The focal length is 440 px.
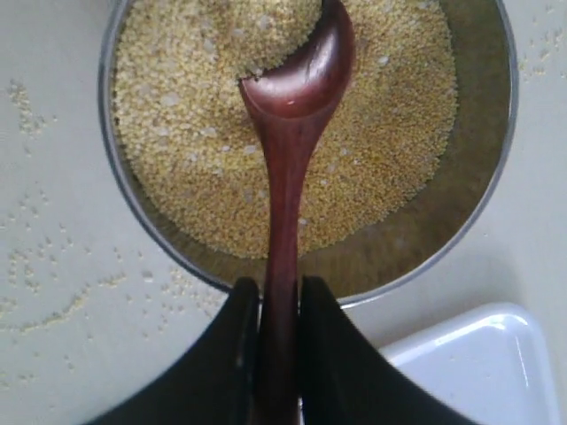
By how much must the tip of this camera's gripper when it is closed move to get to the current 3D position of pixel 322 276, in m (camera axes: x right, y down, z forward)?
(0.016, -0.001, 0.044)

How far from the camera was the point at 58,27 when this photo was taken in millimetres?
178

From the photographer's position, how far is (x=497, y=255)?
241 millimetres

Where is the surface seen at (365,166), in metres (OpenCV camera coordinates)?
(0.035, -0.011, 0.181)

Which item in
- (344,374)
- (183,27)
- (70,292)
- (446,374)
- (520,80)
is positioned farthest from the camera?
(446,374)

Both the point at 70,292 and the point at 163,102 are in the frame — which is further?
the point at 70,292

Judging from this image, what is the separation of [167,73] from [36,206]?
94mm

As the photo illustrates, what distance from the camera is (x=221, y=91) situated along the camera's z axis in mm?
149

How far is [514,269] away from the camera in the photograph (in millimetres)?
245

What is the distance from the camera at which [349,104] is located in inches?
6.73

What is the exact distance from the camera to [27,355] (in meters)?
0.197

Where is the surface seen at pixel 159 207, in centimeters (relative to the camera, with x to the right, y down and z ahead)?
(-4.0, 0.5, 14.4)

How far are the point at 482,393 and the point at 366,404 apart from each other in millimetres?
231

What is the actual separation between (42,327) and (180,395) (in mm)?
162

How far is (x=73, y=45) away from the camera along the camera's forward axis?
0.180 meters

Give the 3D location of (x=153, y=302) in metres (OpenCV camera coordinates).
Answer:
(-0.060, 0.051, 0.205)

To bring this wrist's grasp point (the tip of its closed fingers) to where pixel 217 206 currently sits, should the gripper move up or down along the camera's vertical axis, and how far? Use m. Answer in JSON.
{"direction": "up", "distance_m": 0.027}

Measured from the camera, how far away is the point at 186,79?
5.64 inches

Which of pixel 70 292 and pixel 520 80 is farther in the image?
pixel 520 80

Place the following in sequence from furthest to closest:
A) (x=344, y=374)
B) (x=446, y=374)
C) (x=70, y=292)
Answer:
(x=446, y=374)
(x=70, y=292)
(x=344, y=374)

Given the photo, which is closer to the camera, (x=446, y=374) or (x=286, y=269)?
(x=286, y=269)

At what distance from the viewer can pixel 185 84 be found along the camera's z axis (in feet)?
0.471

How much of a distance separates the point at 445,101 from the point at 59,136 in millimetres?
158

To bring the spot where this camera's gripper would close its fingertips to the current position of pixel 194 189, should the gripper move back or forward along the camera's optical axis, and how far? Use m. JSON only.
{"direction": "forward", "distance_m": 0.032}

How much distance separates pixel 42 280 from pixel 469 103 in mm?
193

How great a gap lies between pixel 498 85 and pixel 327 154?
0.066 metres

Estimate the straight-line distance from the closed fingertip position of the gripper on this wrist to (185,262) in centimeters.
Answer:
3.5
